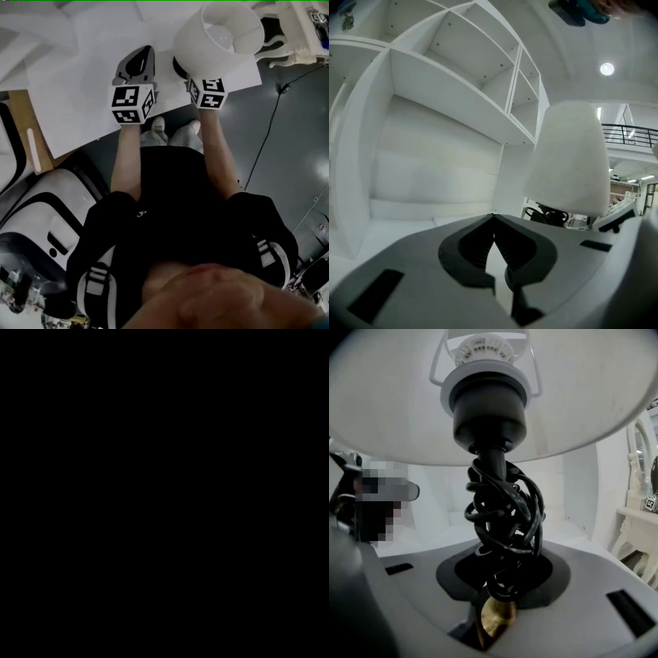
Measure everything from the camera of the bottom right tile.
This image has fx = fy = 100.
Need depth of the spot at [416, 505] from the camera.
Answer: 359 mm
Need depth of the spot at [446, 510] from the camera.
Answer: 569 mm
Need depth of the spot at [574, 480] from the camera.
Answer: 367 mm
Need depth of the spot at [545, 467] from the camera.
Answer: 479 mm
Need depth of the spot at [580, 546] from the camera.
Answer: 241 mm
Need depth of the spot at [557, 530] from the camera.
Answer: 375 mm
